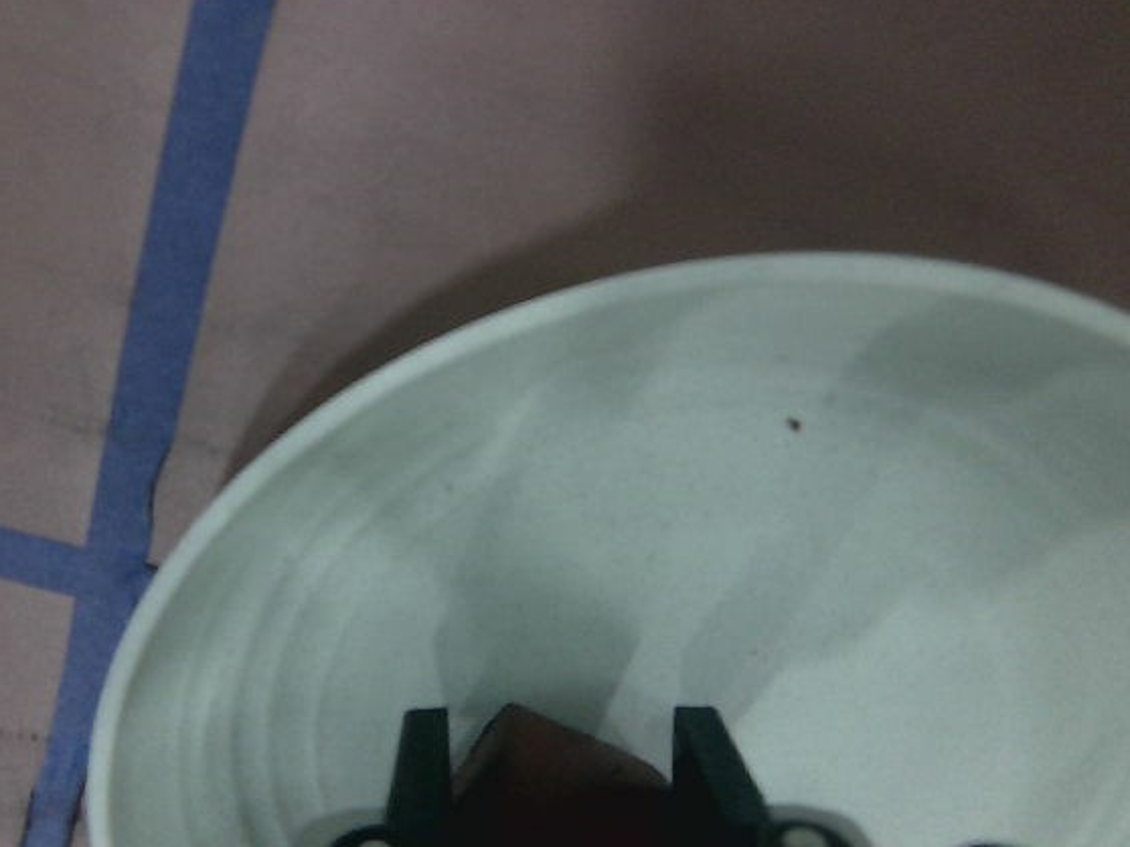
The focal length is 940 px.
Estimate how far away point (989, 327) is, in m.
0.118
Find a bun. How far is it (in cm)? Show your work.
Pixel: (547, 809)
Edge pixels: (460, 808), (663, 808)
Size in the image = 663 - 460 = 203 px
Real size ≈ 3.2 cm
Depth = focal length * real size / size in the image = 940 * 3.2 / 203 = 14.8 cm
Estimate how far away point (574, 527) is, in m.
0.150
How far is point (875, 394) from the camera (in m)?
0.137
